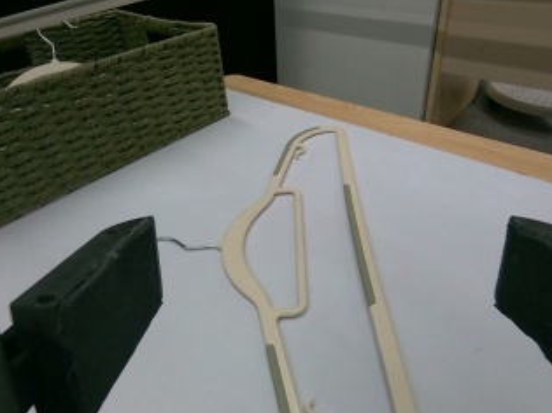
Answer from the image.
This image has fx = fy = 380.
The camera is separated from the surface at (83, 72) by 39.3 cm.
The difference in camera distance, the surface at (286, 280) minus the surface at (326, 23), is -123.7 cm.
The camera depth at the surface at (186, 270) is 31.9 cm.
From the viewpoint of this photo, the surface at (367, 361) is 23.9 cm away.
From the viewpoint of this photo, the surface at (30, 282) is 32.6 cm away.
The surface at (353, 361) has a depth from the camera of 24.0 cm.
